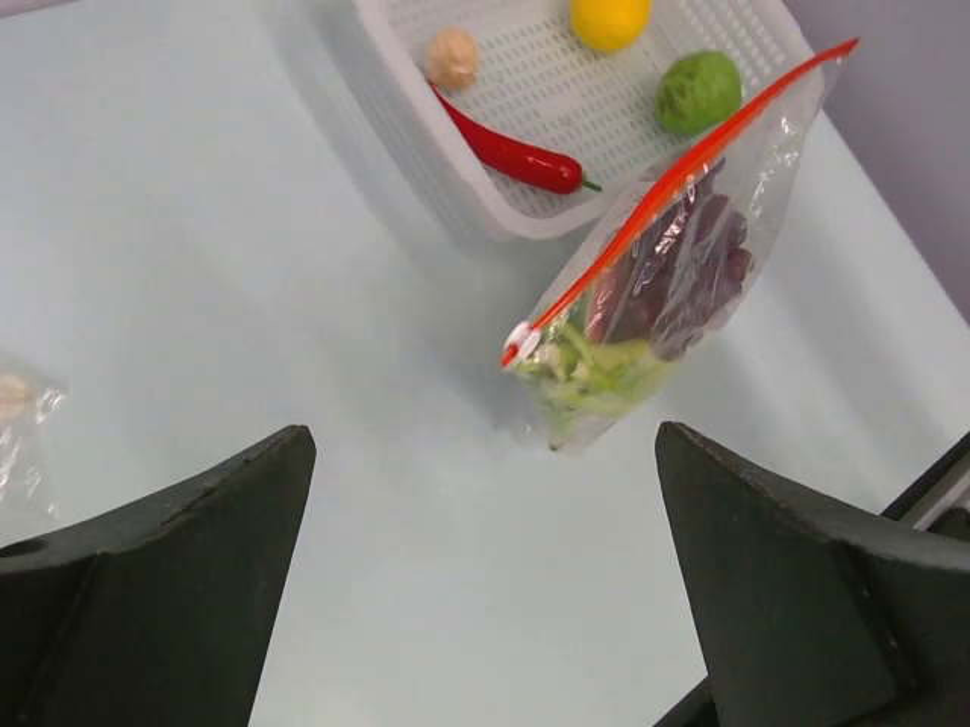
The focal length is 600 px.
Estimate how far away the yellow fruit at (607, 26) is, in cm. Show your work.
Real size ≈ 6.1 cm
Edge pixels: (573, 26), (644, 26)
Size in the image = 644 − 573 = 71 px
Distance from the camera = focal length × real size ÷ size in the image = 600 × 6.1 ÷ 71 = 51.5 cm
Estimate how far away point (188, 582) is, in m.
0.090
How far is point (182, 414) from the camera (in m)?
0.391
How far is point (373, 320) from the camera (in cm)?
44.1
